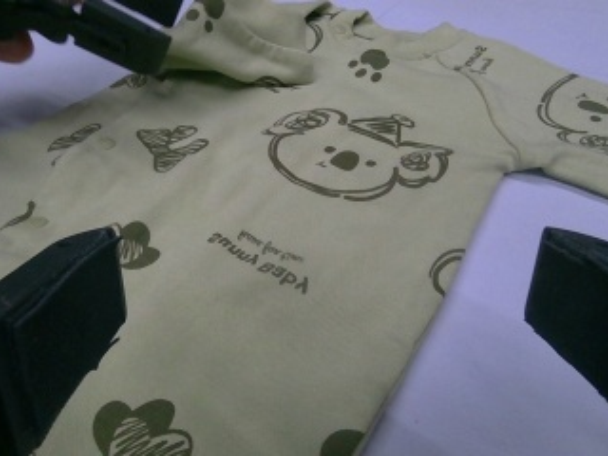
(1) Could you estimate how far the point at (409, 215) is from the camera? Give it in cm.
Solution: 17.6
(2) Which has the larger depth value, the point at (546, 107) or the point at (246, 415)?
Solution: point at (546, 107)
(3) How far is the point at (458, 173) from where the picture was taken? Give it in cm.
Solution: 19.2
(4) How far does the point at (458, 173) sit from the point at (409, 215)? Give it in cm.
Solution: 3.7
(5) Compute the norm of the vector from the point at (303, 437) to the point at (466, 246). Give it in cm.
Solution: 9.5
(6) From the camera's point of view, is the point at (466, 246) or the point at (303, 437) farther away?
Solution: point at (466, 246)
